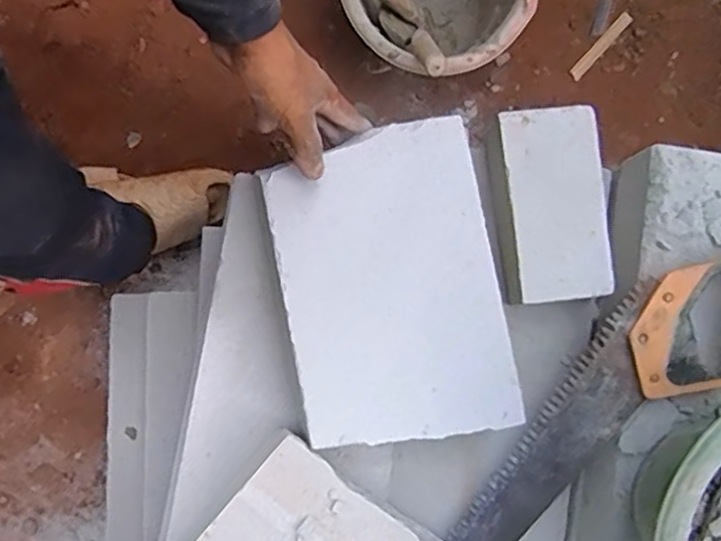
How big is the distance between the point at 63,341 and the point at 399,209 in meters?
0.780

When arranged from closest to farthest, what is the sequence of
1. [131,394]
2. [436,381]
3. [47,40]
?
[436,381] < [131,394] < [47,40]

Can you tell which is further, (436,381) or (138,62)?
(138,62)

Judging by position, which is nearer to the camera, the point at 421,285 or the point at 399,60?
the point at 421,285

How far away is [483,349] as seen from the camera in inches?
23.29

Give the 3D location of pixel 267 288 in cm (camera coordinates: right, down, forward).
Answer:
(-8.9, 1.7, 62.6)

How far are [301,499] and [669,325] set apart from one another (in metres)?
0.363

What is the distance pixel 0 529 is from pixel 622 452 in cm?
101.2

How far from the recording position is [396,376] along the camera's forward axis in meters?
0.576

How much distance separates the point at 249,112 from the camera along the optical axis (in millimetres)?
1094

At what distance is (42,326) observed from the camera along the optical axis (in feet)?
3.658

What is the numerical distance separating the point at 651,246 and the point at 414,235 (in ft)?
0.757

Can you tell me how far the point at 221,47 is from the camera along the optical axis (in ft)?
1.585

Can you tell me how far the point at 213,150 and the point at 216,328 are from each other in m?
0.585

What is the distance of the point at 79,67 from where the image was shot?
3.616 ft

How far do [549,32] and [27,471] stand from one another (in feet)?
3.815

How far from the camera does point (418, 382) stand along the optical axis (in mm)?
579

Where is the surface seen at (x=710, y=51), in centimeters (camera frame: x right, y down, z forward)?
(62.9, -39.3, 116.9)

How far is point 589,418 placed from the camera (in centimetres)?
61.1

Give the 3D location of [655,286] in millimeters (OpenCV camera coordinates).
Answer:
(268, 14, 592)

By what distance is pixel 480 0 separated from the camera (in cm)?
110.2

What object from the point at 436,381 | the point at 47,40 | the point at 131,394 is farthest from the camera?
the point at 47,40

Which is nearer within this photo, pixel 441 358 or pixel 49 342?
pixel 441 358
